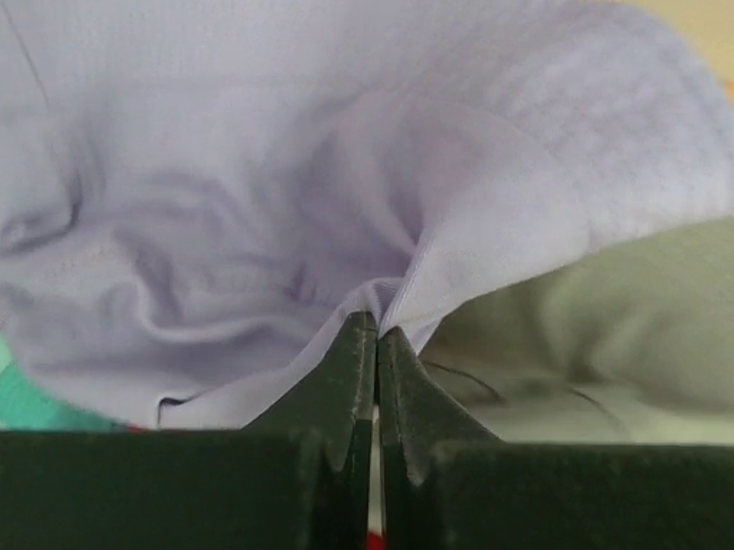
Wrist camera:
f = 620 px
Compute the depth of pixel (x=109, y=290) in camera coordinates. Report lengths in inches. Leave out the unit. 7.4
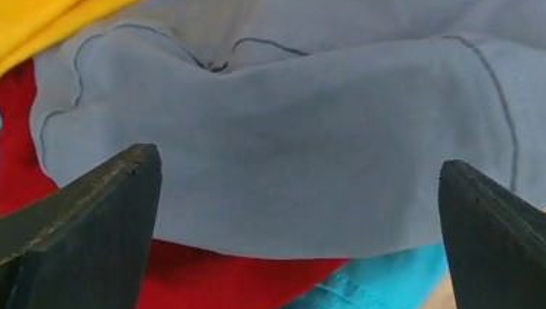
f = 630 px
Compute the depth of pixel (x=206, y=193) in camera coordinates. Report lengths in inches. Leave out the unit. 7.1
